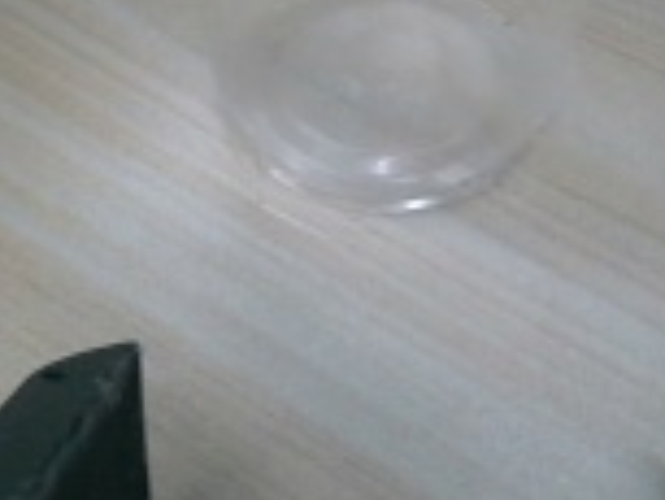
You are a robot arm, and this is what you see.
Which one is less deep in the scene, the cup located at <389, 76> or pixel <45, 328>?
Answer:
Should be pixel <45, 328>.
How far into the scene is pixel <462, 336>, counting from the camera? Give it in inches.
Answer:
The camera is 4.6 inches from pixel <462, 336>.
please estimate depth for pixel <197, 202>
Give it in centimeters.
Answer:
It's 13.2 centimeters away.
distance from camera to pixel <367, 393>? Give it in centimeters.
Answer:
The camera is 11.3 centimeters from pixel <367, 393>.
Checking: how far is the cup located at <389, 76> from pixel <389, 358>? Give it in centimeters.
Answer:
~4.8 centimeters
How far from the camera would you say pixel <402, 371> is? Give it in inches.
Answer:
Looks like 4.5 inches.
